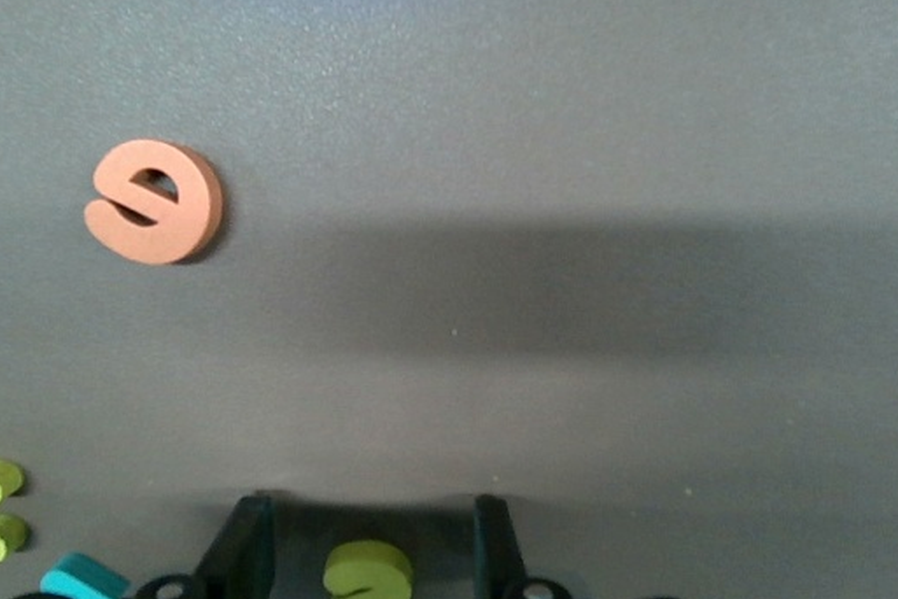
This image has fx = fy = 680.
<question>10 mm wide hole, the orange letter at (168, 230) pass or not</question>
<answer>No</answer>
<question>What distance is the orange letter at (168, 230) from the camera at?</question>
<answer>Roughly 14.0 cm.</answer>
